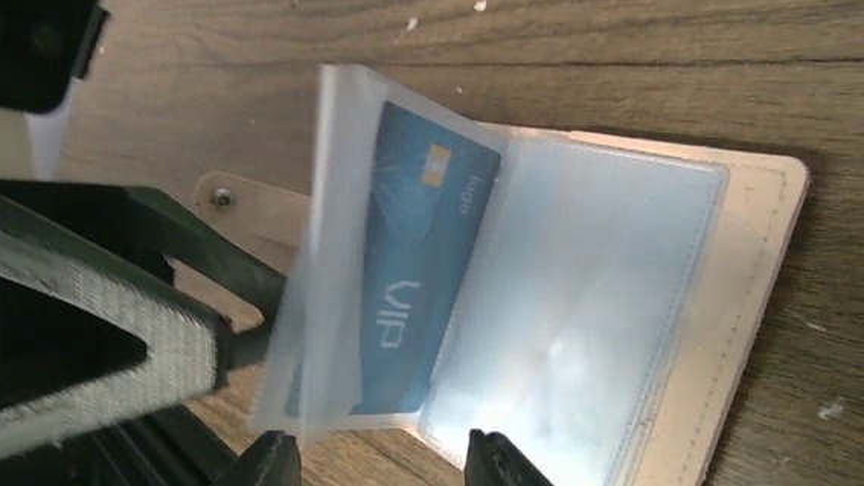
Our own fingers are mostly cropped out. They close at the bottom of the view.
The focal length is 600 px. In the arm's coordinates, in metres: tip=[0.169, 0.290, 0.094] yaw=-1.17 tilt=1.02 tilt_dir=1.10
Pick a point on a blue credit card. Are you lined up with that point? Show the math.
Blue credit card: at (435, 174)
Spot straight below the gripper: (602, 452)
Error right in the image ≈ -0.024 m
Error up in the image ≈ 0.070 m
Image right, in the arm's axes = (cos(yaw), sin(yaw)) = (cos(-1.17), sin(-1.17)) = (0.390, -0.921)
Image up, in the arm's axes = (-sin(yaw), cos(yaw)) = (0.921, 0.390)
Move = error right × image right + error up × image up = -0.024 × (0.390, -0.921) + 0.070 × (0.921, 0.390) = (0.055, 0.049) m
New position = tip + move = (0.169, 0.290) + (0.055, 0.049) = (0.224, 0.339) m
Distance to move = √(0.055² + 0.049²) = 0.074 m
Lined up (within 0.02 m)? 0.074 ≥ 0.02, so no
